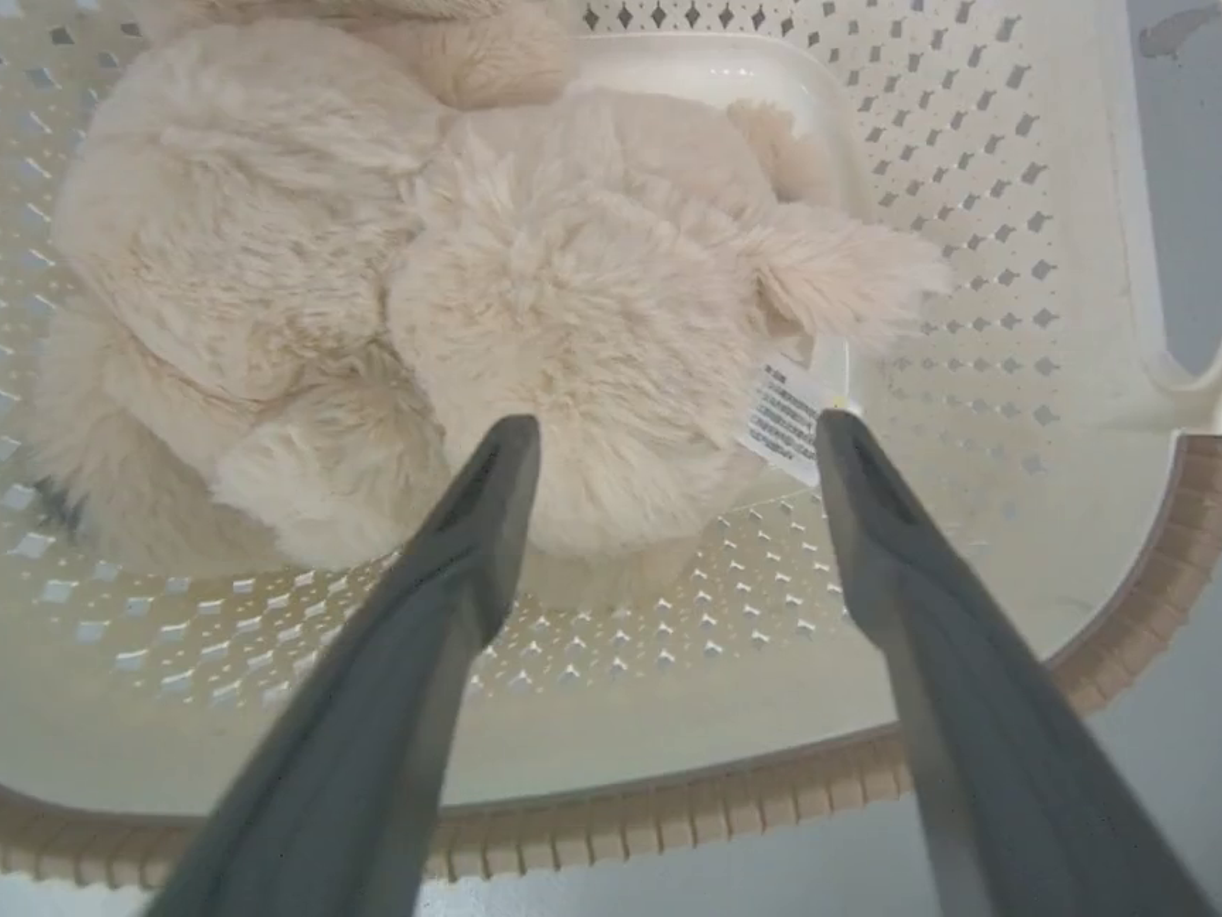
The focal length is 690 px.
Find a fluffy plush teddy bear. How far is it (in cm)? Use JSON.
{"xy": [272, 208], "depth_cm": 15.5}
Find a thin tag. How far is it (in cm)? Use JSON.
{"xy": [780, 416], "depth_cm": 18.0}
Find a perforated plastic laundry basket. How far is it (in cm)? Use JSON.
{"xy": [993, 181], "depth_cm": 18.9}
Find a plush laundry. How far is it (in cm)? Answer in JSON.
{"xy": [538, 280], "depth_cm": 15.6}
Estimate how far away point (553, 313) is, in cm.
15.6
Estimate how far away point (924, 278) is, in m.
0.162
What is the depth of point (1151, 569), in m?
0.135
